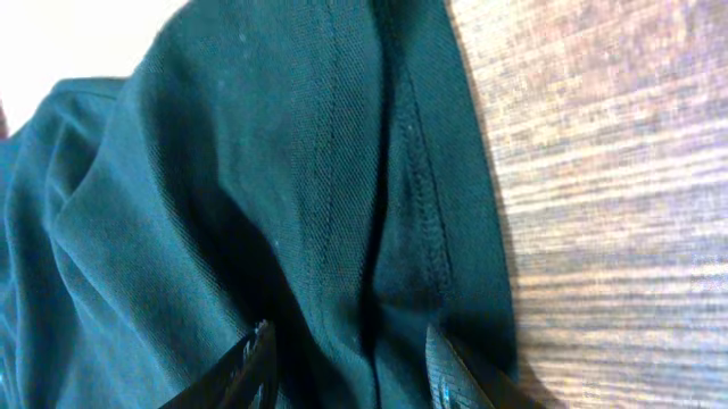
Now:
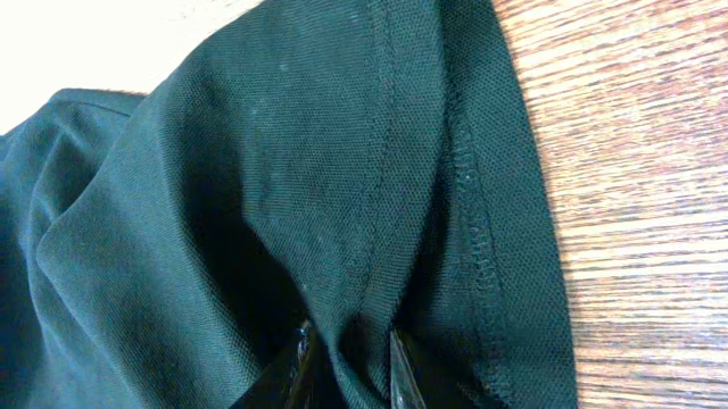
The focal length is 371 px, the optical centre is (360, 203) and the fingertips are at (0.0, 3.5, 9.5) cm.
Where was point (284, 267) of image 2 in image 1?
[258, 226]
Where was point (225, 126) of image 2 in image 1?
[196, 98]
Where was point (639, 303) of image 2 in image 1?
[567, 231]
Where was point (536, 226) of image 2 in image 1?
[473, 170]
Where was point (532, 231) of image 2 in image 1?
[470, 174]
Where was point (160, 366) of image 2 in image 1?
[168, 323]
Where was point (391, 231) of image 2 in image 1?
[345, 182]
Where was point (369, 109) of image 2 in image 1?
[316, 69]
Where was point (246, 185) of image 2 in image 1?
[219, 151]
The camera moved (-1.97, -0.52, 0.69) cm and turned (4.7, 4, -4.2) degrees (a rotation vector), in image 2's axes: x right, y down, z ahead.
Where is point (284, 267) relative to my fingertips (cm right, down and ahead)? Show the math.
In image 1: (258, 226)
Lens distortion: small
With the camera's turn undone = (258, 226) rotated by (-4.7, -4, 4.2) degrees = (226, 249)
Disparity in x = 226 − 284 = -58 px
Pixels from centre = 226 − 360 = -134 px
Depth = (focal length × move right − pixels from centre × move ahead) / disparity = (371 × (-1.97) − (-134) × 0.69) / (-58) = (-730.87 − (-92.46)) / (-58) = -638.41 / (-58) = 11.0 cm
Right of the camera = (x − centre x) × depth / focal length = (284 − 360) × 11.0 / 371 = -2.3 cm
Down from the camera = (y − centre y) × depth / focal length = (267 − 203) × 11.0 / 371 = 1.9 cm
Offset = (right, down, depth) − fingertips = (-2.3, 1.9, 11.0) − (0.0, 3.5, 9.5) = (-2.3, -1.6, 1.5) cm
Would the fingertips close on that exact spot? no
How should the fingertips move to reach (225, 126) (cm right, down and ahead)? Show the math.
In image 1: (196, 98)
Lens distortion: small
With the camera's turn undone = (196, 98) rotated by (-4.7, -4, 4.2) degrees = (175, 115)
Disparity in x = 175 − 225 = -50 px
Pixels from centre = 175 − 360 = -185 px
Depth = (focal length × move right − pixels from centre × move ahead) / disparity = (371 × (-1.97) − (-185) × 0.69) / (-50) = (-730.87 − (-127.65)) / (-50) = -603.22 / (-50) = 12.1 cm
Right of the camera = (x − centre x) × depth / focal length = (225 − 360) × 12.1 / 371 = -4.4 cm
Down from the camera = (y − centre y) × depth / focal length = (126 − 203) × 12.1 / 371 = -2.5 cm
Offset = (right, down, depth) − fingertips = (-4.4, -2.5, 12.1) − (0.0, 3.5, 9.5) = (-4.4, -6.0, 2.6) cm
Would the fingertips close on that exact spot? no
